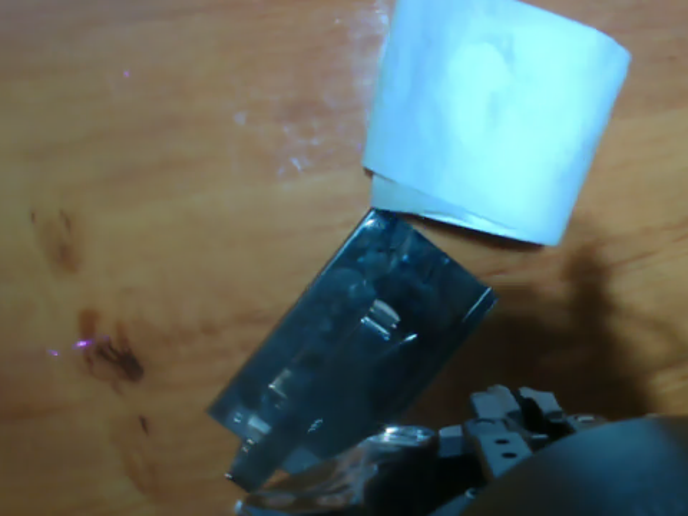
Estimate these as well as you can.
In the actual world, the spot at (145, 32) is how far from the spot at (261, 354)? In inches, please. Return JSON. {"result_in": 8.6}
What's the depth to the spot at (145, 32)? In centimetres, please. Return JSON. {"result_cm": 42.1}
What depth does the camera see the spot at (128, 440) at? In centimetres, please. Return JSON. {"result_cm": 45.4}
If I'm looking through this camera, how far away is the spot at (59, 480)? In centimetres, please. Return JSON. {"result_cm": 46.1}
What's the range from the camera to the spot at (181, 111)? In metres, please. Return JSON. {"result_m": 0.425}
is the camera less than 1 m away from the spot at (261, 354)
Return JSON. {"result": true}
